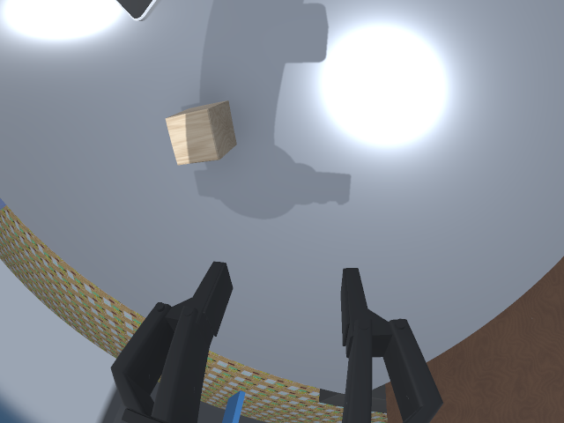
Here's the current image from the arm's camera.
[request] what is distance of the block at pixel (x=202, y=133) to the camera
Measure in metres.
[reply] Roughly 0.157 metres from the viewpoint.
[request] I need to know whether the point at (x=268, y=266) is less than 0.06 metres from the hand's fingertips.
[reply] no
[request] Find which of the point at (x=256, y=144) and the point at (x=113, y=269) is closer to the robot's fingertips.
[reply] That would be the point at (x=256, y=144).
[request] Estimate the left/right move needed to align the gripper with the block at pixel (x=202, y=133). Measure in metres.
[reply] About 0.061 metres to the left.
